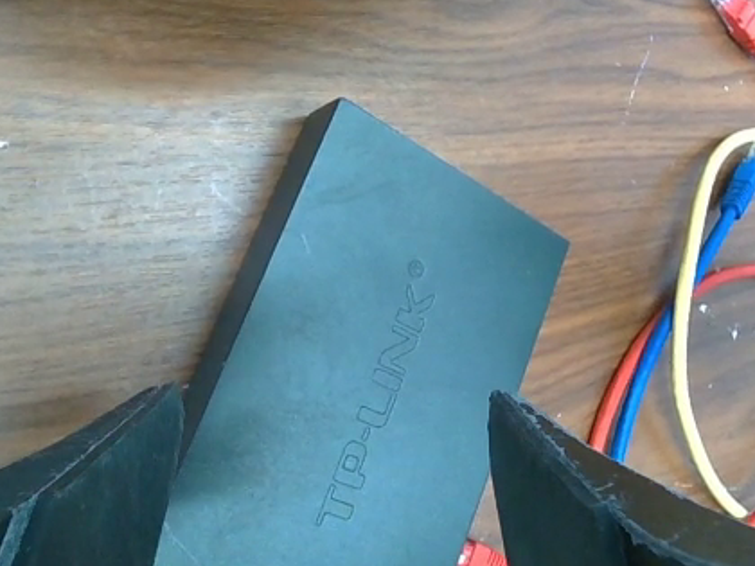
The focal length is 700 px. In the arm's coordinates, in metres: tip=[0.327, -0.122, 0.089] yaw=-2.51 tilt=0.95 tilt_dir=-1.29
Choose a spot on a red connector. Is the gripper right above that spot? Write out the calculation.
Red connector: pixel (748, 26)
Where the gripper would land: (256, 380)
Error right in the picture ≈ 0.237 m
Error up in the picture ≈ 0.151 m
Picture right, in the arm's axes = (cos(yaw), sin(yaw)) = (cos(-2.51), sin(-2.51)) = (-0.807, -0.590)
Picture up, in the arm's axes = (-sin(yaw), cos(yaw)) = (0.590, -0.807)
Move = error right · picture right + error up · picture up = 0.237 · (-0.807, -0.590) + 0.151 · (0.590, -0.807) = (-0.102, -0.262) m
Goal = tip + move = (0.327, -0.122) + (-0.102, -0.262) = (0.225, -0.384) m
Length of the move = √((-0.102)² + (-0.262)²) = 0.281 m
Lined up (within 0.02 m)? 0.281 ≥ 0.02, so no
